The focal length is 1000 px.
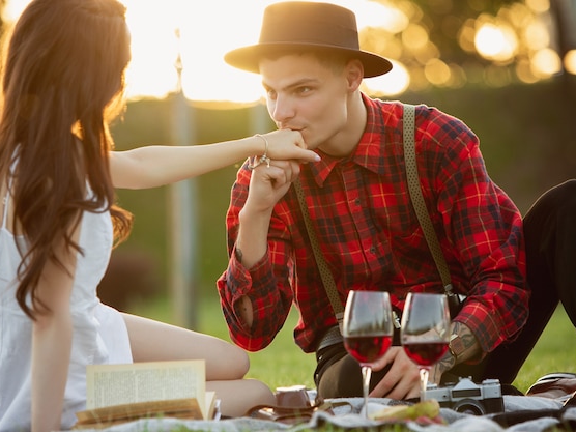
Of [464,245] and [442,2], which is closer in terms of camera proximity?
[464,245]

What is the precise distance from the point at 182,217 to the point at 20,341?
11.7 m

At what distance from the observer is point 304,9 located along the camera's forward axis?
4589 millimetres

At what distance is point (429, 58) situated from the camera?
96.6 feet

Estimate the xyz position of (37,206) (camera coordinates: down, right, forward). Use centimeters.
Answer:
(-3, -79, 313)

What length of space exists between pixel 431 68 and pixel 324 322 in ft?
84.4

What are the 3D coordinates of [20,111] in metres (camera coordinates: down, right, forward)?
(-0.34, -0.87, 3.24)

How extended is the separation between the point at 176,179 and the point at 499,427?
148cm

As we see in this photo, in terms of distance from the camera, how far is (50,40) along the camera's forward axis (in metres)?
3.26

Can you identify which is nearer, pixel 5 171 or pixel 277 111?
pixel 5 171

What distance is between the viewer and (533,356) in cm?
1002

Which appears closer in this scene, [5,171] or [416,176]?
[5,171]

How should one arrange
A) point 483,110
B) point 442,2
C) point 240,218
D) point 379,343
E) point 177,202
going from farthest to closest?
point 442,2, point 483,110, point 177,202, point 240,218, point 379,343

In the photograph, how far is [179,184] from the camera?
14.6m

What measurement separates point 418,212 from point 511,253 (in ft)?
1.56

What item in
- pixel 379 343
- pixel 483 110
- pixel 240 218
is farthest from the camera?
pixel 483 110

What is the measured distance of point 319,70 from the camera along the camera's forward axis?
4.44m

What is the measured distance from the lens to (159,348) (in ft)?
13.3

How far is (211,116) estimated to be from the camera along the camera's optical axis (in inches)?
851

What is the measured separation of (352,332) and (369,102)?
1.80m

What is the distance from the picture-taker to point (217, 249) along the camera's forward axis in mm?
22229

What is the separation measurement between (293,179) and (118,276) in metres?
14.4

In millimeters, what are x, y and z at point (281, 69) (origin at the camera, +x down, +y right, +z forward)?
(-645, -30, 4399)
